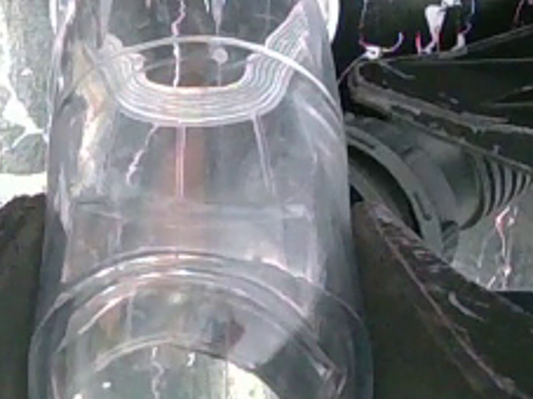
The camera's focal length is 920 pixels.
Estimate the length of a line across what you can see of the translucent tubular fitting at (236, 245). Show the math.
Physical size ≈ 4.1 cm
Edge pixels: (48, 234), (351, 253)
Size in the image = √((351 − 48)² + (253 − 234)²) = 304 px
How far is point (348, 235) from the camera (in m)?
0.131
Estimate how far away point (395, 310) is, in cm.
11.2
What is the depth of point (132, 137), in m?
0.129
